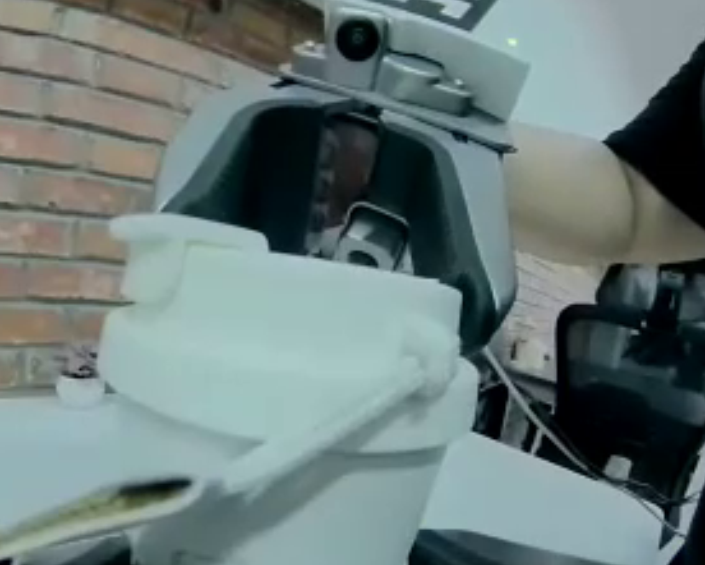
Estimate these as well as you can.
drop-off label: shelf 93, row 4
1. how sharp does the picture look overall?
soft and a bit blurry
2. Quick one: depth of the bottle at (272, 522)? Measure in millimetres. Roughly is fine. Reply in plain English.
Seen from the camera, the bottle at (272, 522) lies at a depth of 51 mm.
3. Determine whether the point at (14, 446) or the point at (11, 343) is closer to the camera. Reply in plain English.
Of the point at (14, 446) and the point at (11, 343), nearest the camera position is the point at (14, 446).
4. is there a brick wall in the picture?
yes, there's a brick wall on the left.
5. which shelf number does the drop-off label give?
shelf 93
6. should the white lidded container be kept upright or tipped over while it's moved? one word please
upright
